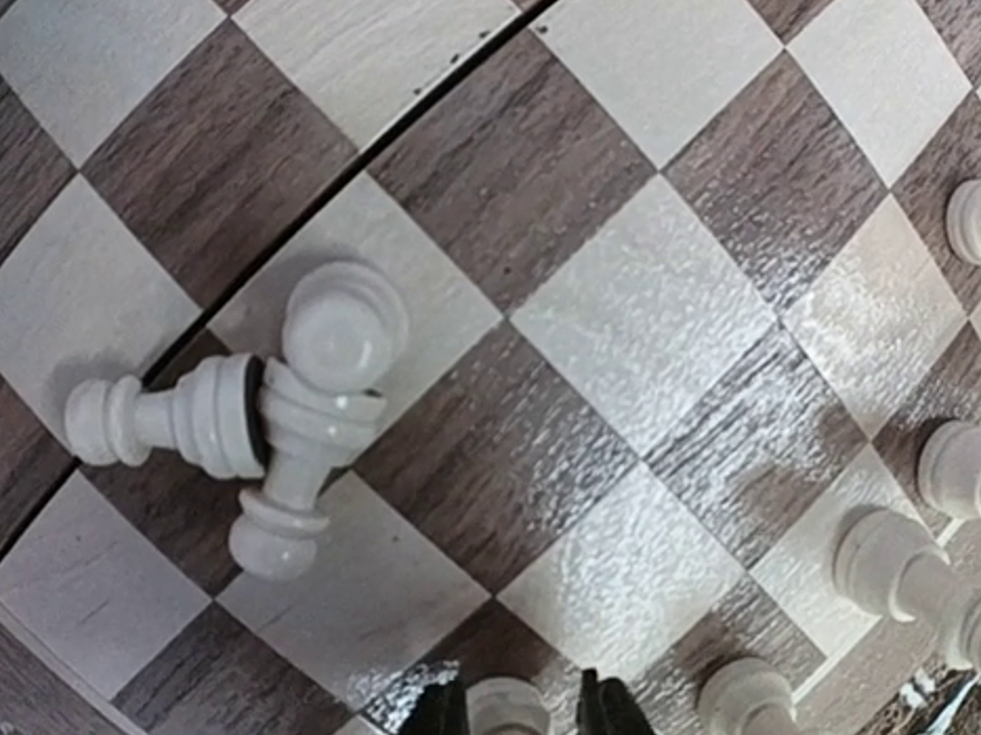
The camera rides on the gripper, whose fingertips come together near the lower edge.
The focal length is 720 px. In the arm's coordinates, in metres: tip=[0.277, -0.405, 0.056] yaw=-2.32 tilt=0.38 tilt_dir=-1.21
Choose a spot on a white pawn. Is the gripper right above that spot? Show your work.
White pawn: pixel (746, 712)
Going straight down, the gripper lands at: (523, 710)
Error right in the image ≈ 0.038 m
Error up in the image ≈ -0.010 m
Image right, in the arm's axes = (cos(yaw), sin(yaw)) = (cos(-2.32), sin(-2.32)) = (-0.681, -0.732)
Image up, in the arm's axes = (-sin(yaw), cos(yaw)) = (0.732, -0.681)
Move = error right · image right + error up · image up = 0.038 · (-0.681, -0.732) + (-0.010) · (0.732, -0.681) = (-0.033, -0.021) m
Goal = tip + move = (0.277, -0.405) + (-0.033, -0.021) = (0.244, -0.426) m
Distance to move = √((-0.033)² + (-0.021)²) = 0.039 m
Lined up (within 0.02 m)? 0.039 ≥ 0.02, so no
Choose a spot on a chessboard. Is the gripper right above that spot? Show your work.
Chessboard: pixel (643, 95)
Going straight down, the gripper lands at: (523, 710)
Error right in the image ≈ 0.022 m
Error up in the image ≈ 0.087 m
Image right, in the arm's axes = (cos(yaw), sin(yaw)) = (cos(-2.32), sin(-2.32)) = (-0.681, -0.732)
Image up, in the arm's axes = (-sin(yaw), cos(yaw)) = (0.732, -0.681)
Move = error right · image right + error up · image up = 0.022 · (-0.681, -0.732) + 0.087 · (0.732, -0.681) = (0.049, -0.075) m
Goal = tip + move = (0.277, -0.405) + (0.049, -0.075) = (0.326, -0.480) m
Distance to move = √(0.049² + (-0.075)²) = 0.090 m
Lined up (within 0.02 m)? 0.090 ≥ 0.02, so no
